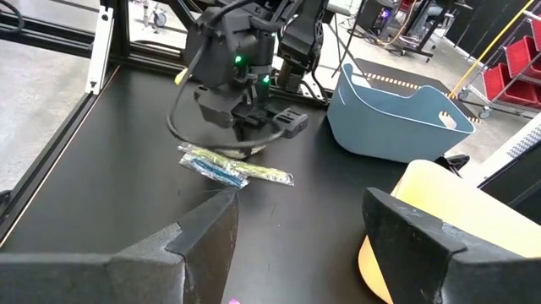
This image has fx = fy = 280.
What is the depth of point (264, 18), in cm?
31.1
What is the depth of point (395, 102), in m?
0.68
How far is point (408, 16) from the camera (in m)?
4.06
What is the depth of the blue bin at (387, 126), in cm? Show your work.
Actual span ≈ 26.8 cm
Edges: (331, 103), (463, 139)
Span in pixels = √((463 − 331)² + (139 − 103)²) = 137 px
Depth = focal length × actual span ÷ span in pixels = 280 × 26.8 ÷ 137 = 54.8 cm
